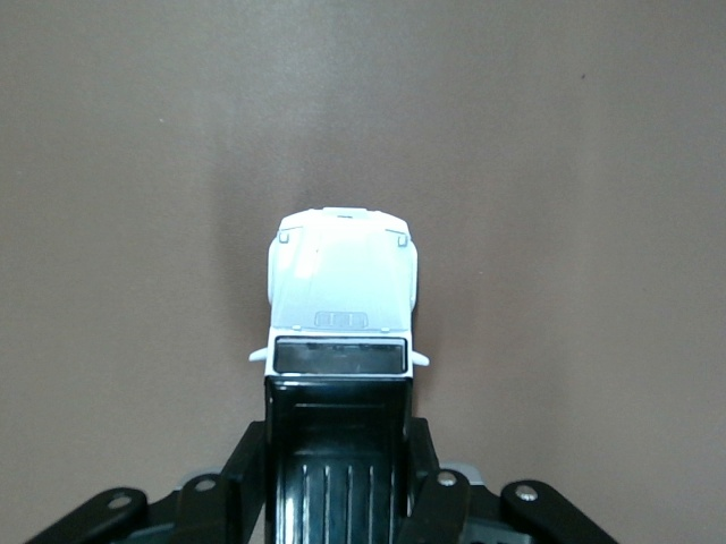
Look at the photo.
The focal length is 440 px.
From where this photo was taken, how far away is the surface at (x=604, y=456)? 0.185 metres from the camera.
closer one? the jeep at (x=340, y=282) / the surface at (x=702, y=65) Closer: the jeep at (x=340, y=282)
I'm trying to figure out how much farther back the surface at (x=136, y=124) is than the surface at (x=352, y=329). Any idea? Something like 0.036 metres.
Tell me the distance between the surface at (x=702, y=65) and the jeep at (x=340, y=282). approx 0.170 metres
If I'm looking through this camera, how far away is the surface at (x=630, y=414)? 0.184 metres from the camera.
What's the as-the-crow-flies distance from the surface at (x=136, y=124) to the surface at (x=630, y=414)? That's roughly 0.232 metres.
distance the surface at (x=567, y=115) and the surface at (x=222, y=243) Just about 0.146 metres.
